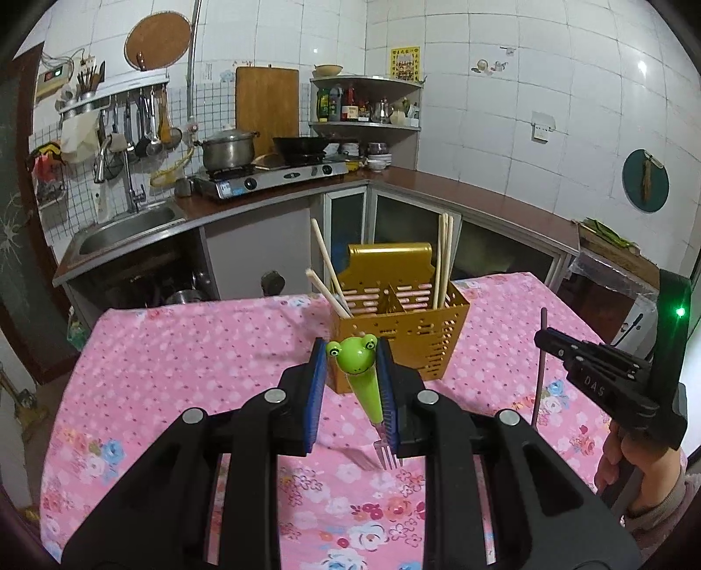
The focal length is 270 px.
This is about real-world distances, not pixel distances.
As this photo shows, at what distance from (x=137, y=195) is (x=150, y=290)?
1.482 feet

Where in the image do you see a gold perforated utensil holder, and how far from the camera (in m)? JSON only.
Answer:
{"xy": [421, 333], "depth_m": 0.296}

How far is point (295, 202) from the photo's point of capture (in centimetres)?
120.1

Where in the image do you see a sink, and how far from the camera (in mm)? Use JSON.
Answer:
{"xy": [127, 228], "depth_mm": 785}

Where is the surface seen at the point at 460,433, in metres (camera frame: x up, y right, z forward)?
(-0.042, 0.030, 0.060)

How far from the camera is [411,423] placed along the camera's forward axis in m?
0.071

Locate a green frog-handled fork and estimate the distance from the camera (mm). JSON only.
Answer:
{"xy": [362, 373], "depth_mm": 118}

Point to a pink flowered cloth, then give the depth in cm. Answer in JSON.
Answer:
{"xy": [175, 360], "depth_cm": 33.7}

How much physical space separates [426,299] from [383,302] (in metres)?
0.059

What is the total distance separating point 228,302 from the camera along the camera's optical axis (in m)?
0.465

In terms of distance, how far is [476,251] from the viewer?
3.820 feet

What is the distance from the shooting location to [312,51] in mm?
1322

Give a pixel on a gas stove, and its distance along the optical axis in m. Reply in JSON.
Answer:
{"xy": [272, 178], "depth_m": 1.069}

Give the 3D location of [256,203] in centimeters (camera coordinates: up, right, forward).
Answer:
(29.6, -36.6, 98.4)

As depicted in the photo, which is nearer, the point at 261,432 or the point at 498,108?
the point at 261,432

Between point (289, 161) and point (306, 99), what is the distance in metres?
0.616

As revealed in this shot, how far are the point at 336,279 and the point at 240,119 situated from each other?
1.428 meters

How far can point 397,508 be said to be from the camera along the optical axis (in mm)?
200

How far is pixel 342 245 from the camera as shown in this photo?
1.499 metres

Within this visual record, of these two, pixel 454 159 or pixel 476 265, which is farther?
pixel 454 159

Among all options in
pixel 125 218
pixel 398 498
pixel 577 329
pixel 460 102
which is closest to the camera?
pixel 398 498

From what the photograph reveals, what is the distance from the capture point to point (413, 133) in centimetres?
166.7
